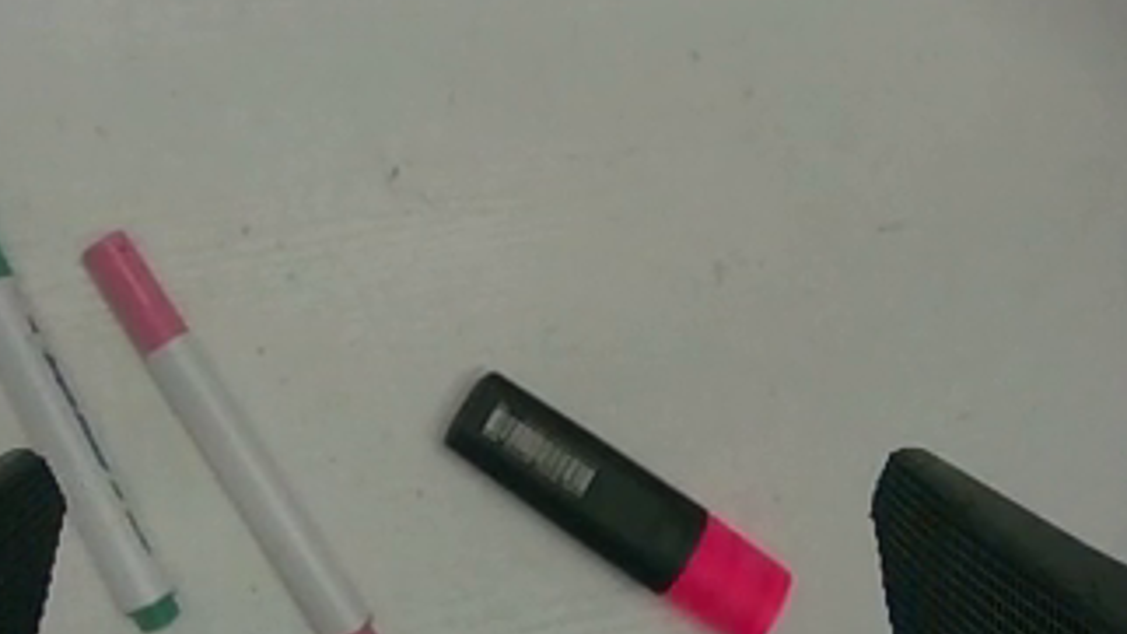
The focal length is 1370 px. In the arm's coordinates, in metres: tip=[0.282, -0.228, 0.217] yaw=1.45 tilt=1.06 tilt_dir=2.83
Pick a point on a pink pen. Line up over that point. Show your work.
Pink pen: pixel (288, 537)
Where the gripper would land: (201, 561)
Gap right in the image ≈ 0.020 m
Gap up in the image ≈ 0.007 m
Image right, in the arm's axes = (cos(yaw), sin(yaw)) = (cos(1.45), sin(1.45)) = (0.121, 0.993)
Image up, in the arm's axes = (-sin(yaw), cos(yaw)) = (-0.993, 0.121)
Move = gap right · image right + gap up · image up = 0.020 · (0.121, 0.993) + 0.007 · (-0.993, 0.121) = (-0.005, 0.021) m
New position = tip + move = (0.282, -0.228) + (-0.005, 0.021) = (0.277, -0.207) m
Distance to move = √((-0.005)² + 0.021²) = 0.022 m
Lined up already (within 0.02 m)? 0.022 ≥ 0.02, so no
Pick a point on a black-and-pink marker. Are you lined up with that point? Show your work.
Black-and-pink marker: pixel (568, 474)
Where the gripper would land: (201, 561)
Gap right in the image ≈ 0.094 m
Gap up in the image ≈ 0.024 m
Image right, in the arm's axes = (cos(yaw), sin(yaw)) = (cos(1.45), sin(1.45)) = (0.121, 0.993)
Image up, in the arm's axes = (-sin(yaw), cos(yaw)) = (-0.993, 0.121)
Move = gap right · image right + gap up · image up = 0.094 · (0.121, 0.993) + 0.024 · (-0.993, 0.121) = (-0.012, 0.096) m
New position = tip + move = (0.282, -0.228) + (-0.012, 0.096) = (0.270, -0.132) m
Distance to move = √((-0.012)² + 0.096²) = 0.097 m
Lined up (within 0.02 m)? 0.097 ≥ 0.02, so no
